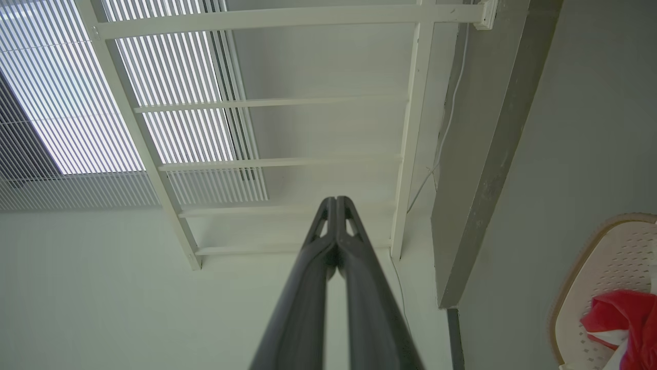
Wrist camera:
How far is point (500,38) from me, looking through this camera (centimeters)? 56.9
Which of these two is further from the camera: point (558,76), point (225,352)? point (225,352)
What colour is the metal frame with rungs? White
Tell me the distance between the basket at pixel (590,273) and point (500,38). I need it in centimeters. 51.8
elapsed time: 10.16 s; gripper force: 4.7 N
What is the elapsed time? 10.16 s
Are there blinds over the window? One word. Yes
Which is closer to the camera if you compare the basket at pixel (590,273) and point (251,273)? basket at pixel (590,273)
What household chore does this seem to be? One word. Laundry
